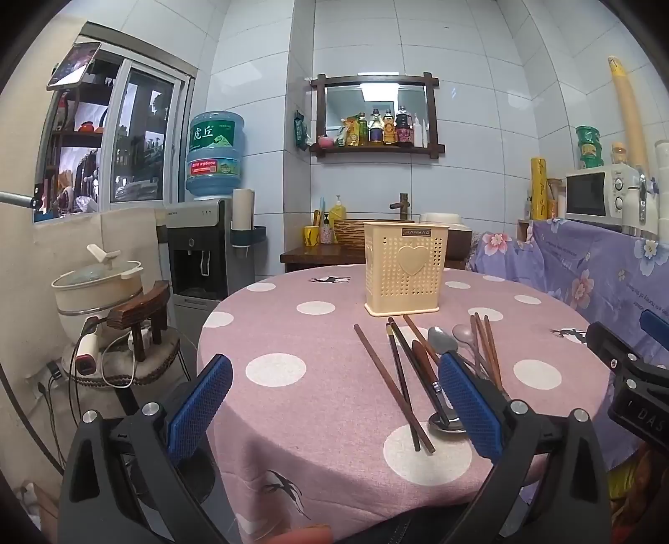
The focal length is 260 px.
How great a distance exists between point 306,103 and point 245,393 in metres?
1.539

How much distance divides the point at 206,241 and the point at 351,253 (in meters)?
0.603

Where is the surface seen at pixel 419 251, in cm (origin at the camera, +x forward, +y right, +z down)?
(40.6, 13.9, -3.4)

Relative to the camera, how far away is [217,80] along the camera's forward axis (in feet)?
3.429

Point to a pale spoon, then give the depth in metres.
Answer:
(463,334), 0.313 metres

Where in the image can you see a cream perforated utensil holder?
(404, 269)

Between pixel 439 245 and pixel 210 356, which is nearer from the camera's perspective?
pixel 210 356

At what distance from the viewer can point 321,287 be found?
1.977 feet

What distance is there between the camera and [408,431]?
0.176m

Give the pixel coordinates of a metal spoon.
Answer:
(442,340)

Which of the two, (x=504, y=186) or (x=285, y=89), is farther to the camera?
(x=504, y=186)

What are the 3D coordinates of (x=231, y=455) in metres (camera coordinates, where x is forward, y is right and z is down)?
(0.182, -0.097, 0.172)

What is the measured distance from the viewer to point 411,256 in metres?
0.406

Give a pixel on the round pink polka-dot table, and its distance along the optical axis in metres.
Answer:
(293,327), 0.384 metres

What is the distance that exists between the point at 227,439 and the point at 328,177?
144.9 centimetres

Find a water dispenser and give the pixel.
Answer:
(209, 251)

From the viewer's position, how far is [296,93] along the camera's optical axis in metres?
1.116

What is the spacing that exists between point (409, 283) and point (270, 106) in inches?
43.74

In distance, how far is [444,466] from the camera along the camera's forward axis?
0.134 metres

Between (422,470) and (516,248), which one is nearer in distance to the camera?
(422,470)

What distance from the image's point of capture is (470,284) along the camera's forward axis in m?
0.611

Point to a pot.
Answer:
(98, 287)

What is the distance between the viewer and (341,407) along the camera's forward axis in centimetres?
21.3
